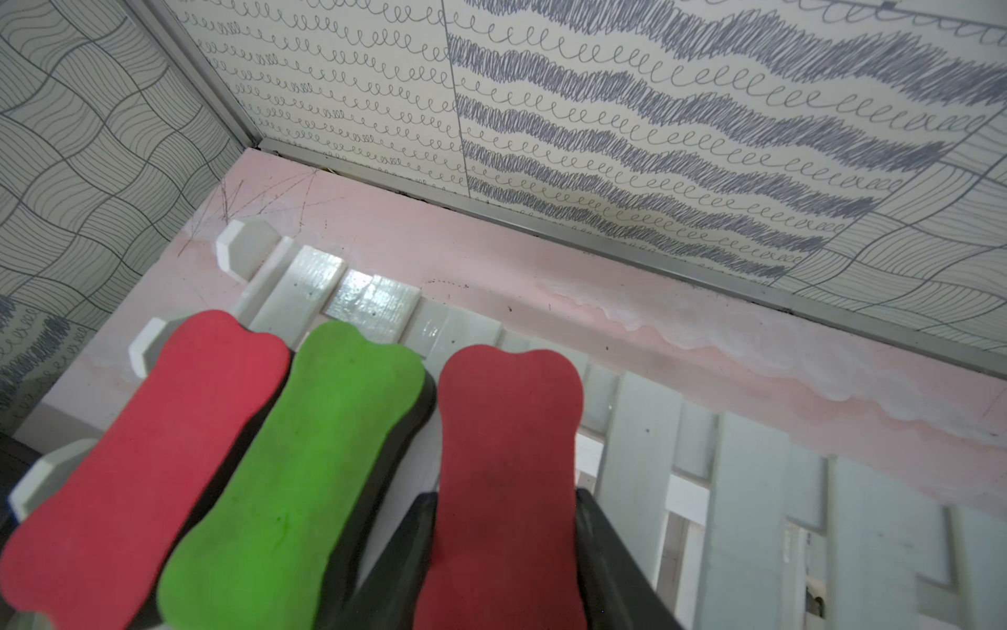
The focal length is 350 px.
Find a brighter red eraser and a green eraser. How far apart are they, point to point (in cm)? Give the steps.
Brighter red eraser: pixel (85, 554), depth ≈ 7.9 cm
Green eraser: pixel (267, 558), depth ≈ 7.8 cm
Gap in the image plane ≈ 4.2 cm
Depth gap = 7.9 − 7.8 = 0.1 cm
Straight-line distance = √(gap in the image plane² + depth gap²) = √(4.2² + 0.1²) = 4.2 cm
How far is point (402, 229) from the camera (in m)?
0.480
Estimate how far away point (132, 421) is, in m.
0.091
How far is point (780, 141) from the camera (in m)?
0.300
